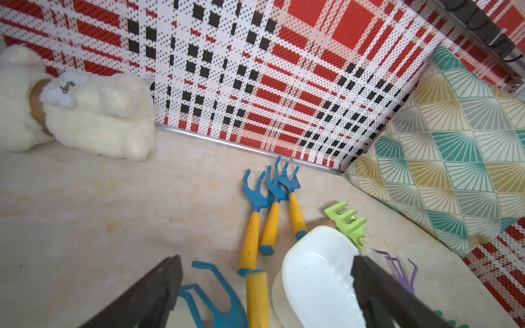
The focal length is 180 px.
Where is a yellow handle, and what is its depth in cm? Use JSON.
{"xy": [268, 239], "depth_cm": 31.1}
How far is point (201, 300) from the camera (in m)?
0.23
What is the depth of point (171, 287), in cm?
9.1
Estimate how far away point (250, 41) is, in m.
0.40
